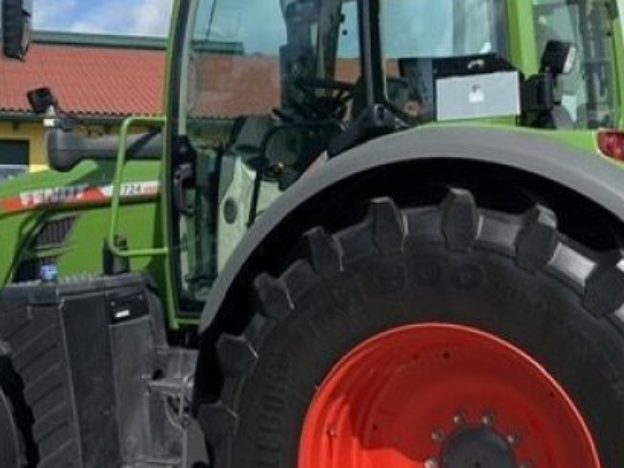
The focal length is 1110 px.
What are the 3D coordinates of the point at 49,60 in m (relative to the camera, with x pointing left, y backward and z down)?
(5.35, -22.68, -3.55)

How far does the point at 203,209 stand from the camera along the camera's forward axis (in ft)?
12.7

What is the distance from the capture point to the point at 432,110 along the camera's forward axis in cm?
346

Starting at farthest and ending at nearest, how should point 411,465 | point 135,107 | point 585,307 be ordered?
point 135,107, point 411,465, point 585,307

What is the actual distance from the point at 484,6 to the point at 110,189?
164 cm

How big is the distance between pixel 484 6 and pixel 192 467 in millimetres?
1649

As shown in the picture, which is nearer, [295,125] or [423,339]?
[423,339]

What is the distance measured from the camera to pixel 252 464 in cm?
316

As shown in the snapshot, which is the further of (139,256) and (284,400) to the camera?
(139,256)

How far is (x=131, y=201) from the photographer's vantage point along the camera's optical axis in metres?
4.15

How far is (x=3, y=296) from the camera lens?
3685 mm

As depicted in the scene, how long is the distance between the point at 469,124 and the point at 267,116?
0.85m

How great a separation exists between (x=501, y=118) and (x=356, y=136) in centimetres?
46

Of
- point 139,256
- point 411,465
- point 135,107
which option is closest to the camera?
point 411,465

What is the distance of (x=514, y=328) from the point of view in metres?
2.84

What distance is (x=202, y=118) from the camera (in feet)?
12.8

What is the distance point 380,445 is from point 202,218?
1088mm

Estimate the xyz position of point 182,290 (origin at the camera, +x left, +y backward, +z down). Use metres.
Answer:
(0.45, -3.89, 0.20)

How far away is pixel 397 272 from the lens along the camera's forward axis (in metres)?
2.97

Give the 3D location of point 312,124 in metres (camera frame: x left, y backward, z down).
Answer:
(0.00, -3.71, -0.37)

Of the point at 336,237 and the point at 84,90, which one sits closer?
the point at 336,237

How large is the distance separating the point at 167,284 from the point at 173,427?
0.51m

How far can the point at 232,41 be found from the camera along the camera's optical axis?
386cm
